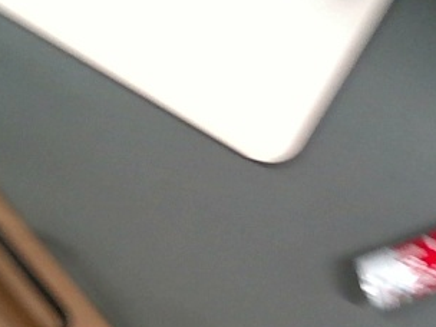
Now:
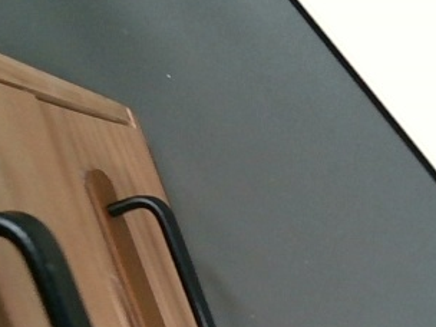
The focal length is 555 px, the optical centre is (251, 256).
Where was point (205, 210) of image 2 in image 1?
[25, 191]
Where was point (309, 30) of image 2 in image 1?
[45, 43]
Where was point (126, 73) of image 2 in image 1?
out of view
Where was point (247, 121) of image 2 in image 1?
[28, 119]
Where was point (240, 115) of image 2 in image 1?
[22, 117]
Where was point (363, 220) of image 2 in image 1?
[131, 158]
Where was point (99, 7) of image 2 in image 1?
out of view
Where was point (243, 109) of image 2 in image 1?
[23, 113]
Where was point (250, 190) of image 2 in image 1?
[49, 166]
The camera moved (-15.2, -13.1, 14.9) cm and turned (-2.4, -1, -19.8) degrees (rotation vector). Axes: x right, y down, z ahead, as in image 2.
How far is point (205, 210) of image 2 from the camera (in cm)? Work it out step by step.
In image 1: (25, 191)
Lens distortion: small
Corrected for the turn = (25, 191) rotated by (2.4, 1, 19.8) degrees = (73, 97)
Shift in x = 73 - 205 = -132 px
Pixels from centre = 73 - 251 = -178 px
Depth = (focal length * move right - pixels from centre * move ahead) / shift = (555 * (-15.2) - (-178) * 14.9) / (-132) = (-8436 - (-2652.2)) / (-132) = -5783.8 / (-132) = 43.8 cm
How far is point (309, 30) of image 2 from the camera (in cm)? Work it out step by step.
In image 1: (45, 43)
Lens distortion: small
Corrected for the turn = (45, 43) rotated by (2.4, 1, 19.8) degrees = (141, -39)
Shift in x = 141 - 309 = -168 px
Pixels from centre = 141 - 251 = -110 px
Depth = (focal length * move right - pixels from centre * move ahead) / shift = (555 * (-15.2) - (-110) * 14.9) / (-168) = (-8436 - (-1639)) / (-168) = -6797 / (-168) = 40.5 cm
